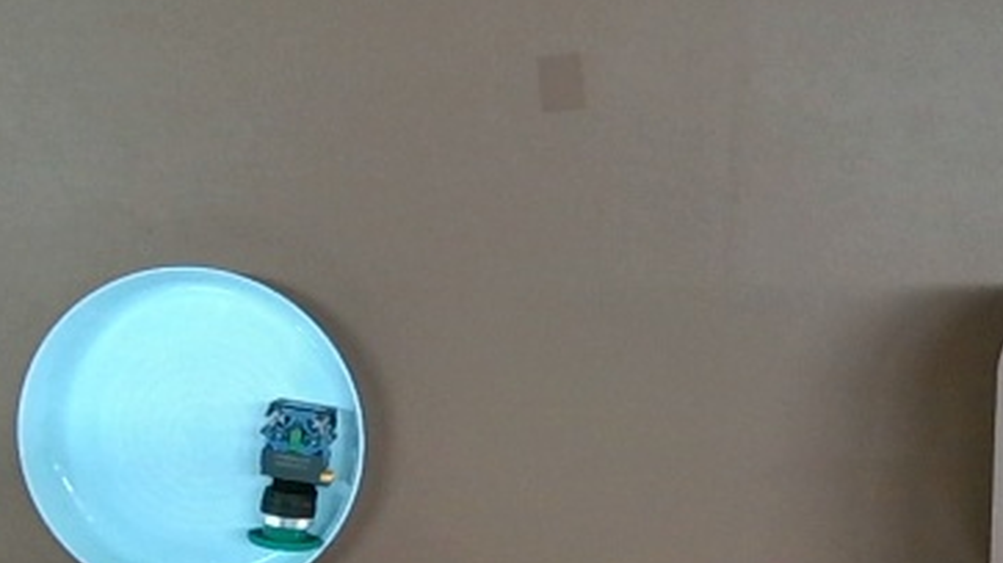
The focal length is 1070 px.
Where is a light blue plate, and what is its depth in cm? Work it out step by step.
Position in the image: (158, 373)
Edge pixels: (17, 436), (363, 436)
Size in pixels = 363 - 17 = 346 px
Real size ≈ 18.3 cm
Depth = focal length × real size / size in pixels = 1070 × 18.3 / 346 = 56.6 cm
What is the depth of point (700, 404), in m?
0.59
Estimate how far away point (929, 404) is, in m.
0.59
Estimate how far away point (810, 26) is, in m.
0.57
